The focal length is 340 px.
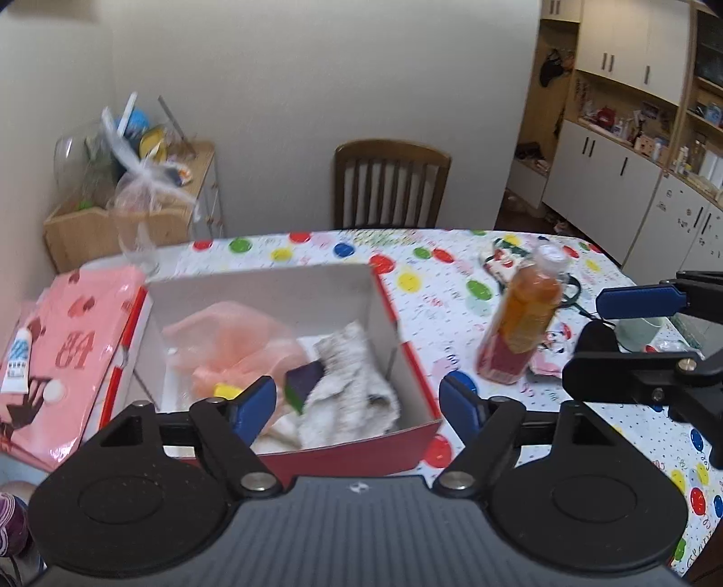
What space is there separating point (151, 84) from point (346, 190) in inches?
33.64

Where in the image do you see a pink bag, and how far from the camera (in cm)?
(72, 352), 34.7 cm

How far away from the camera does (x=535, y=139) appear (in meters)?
2.762

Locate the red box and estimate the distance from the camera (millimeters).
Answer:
[353,456], 244 millimeters

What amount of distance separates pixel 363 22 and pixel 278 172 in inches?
25.16

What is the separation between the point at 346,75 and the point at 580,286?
0.984m

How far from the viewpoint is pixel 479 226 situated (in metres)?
1.578

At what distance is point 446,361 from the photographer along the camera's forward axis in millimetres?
431

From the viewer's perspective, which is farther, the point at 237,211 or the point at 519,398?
the point at 237,211

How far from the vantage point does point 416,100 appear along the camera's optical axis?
1.106 m

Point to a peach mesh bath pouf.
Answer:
(226, 343)

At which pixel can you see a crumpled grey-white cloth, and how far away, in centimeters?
[353,389], 29.4 centimeters

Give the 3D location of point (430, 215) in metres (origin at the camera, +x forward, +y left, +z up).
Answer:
(1.350, -0.301, 0.353)

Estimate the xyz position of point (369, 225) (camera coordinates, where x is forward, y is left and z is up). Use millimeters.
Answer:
(1377, -49, 307)

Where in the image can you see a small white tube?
(18, 361)

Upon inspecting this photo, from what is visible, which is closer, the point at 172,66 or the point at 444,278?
the point at 444,278

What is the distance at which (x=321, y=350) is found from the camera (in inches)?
13.00

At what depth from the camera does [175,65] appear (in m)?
0.783

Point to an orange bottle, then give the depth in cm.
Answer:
[524, 321], 34.0 cm

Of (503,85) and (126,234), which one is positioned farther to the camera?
(503,85)

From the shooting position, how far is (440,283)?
56.0 centimetres

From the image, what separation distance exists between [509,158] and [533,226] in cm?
141.5

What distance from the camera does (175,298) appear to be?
357 mm
